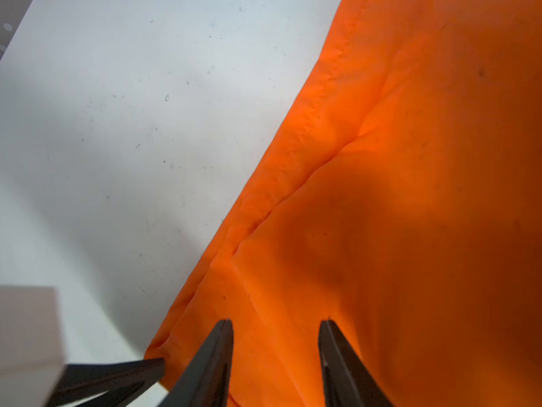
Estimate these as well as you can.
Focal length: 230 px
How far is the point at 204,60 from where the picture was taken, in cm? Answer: 19.2 cm.
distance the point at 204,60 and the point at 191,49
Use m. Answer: 0.019 m.
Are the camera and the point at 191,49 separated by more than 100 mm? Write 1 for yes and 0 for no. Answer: 1
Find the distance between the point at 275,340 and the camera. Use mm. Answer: 143 mm.
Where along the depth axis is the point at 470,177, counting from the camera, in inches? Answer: 4.6 in.
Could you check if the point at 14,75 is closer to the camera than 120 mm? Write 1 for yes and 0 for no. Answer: 0
